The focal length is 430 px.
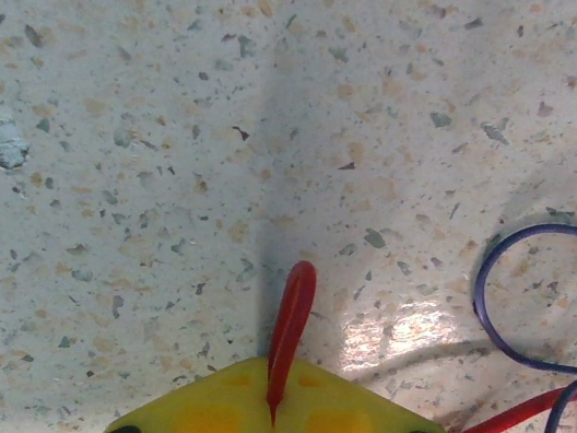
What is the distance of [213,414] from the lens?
69 mm

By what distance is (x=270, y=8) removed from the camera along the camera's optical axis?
0.076m

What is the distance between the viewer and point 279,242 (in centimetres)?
8.6

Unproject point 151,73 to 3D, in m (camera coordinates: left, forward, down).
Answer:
(0.025, 0.076, -0.026)

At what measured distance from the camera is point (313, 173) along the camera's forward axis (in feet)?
0.275

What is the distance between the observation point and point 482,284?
3.69 inches

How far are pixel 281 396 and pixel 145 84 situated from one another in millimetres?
60

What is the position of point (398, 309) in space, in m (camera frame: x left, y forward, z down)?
(-0.024, 0.093, 0.020)

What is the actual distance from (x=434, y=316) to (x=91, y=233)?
0.074m

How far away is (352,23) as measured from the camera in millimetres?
78

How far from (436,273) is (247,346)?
0.043 meters

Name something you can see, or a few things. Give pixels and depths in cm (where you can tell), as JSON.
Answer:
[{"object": "speckled beige bench", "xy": [136, 129], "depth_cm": 7.7}, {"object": "thin red wire", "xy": [291, 300]}]

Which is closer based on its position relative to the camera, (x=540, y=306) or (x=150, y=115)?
(x=150, y=115)

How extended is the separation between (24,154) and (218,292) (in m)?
0.045

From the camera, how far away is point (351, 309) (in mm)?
92

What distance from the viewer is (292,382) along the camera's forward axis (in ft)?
0.259
